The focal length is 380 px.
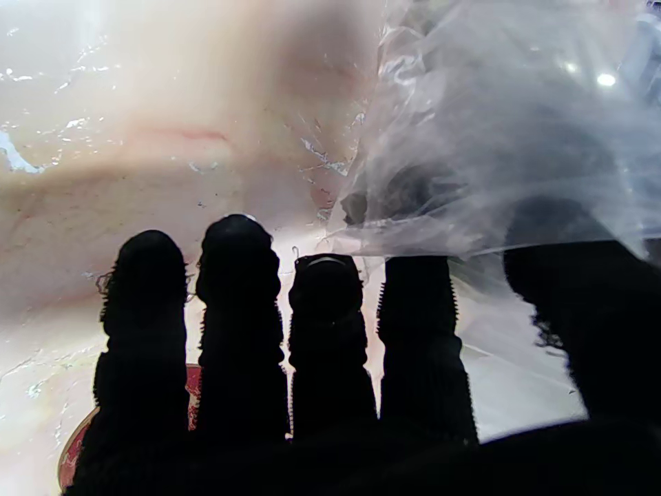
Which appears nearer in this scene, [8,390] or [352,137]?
[8,390]

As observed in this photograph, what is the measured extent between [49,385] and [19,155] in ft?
0.37

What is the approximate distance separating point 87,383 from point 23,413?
0.03 metres

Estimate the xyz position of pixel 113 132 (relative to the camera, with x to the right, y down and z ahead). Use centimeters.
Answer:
(-8.9, -4.7, 14.7)

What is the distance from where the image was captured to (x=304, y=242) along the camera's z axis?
0.899 ft

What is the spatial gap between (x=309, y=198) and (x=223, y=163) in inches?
3.04

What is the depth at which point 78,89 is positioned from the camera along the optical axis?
131 millimetres

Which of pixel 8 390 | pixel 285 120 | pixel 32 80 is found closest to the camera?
pixel 32 80

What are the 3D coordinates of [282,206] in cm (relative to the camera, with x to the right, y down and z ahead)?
(-3.1, -2.7, 24.2)

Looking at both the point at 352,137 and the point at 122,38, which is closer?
the point at 122,38

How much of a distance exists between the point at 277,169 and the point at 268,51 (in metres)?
0.06

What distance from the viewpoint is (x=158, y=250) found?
9.7 cm

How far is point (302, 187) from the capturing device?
9.73 inches

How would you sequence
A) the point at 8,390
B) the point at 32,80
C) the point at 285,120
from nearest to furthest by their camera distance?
the point at 32,80
the point at 8,390
the point at 285,120

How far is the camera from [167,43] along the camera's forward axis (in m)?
0.15

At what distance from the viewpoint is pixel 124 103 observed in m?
0.14

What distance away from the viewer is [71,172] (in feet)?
0.46

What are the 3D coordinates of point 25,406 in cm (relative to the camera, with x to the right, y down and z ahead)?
(-14.4, 7.5, 16.6)

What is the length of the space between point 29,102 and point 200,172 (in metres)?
0.07

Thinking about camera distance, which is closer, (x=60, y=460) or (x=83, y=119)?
(x=83, y=119)

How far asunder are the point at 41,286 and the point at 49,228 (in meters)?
0.03

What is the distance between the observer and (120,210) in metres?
0.16

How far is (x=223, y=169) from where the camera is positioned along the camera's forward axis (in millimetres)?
195
